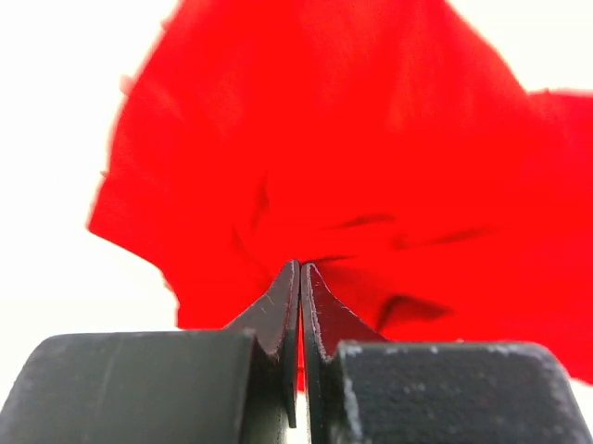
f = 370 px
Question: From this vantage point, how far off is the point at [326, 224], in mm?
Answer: 222 mm.

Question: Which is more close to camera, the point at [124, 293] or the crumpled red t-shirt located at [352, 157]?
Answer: The crumpled red t-shirt located at [352, 157].

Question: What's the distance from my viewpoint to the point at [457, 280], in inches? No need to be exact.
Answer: 8 in.

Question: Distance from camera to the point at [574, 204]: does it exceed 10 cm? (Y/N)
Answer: Y.

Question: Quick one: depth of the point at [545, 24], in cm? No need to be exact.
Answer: 19 cm.

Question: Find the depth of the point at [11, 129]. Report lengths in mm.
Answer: 276 mm.

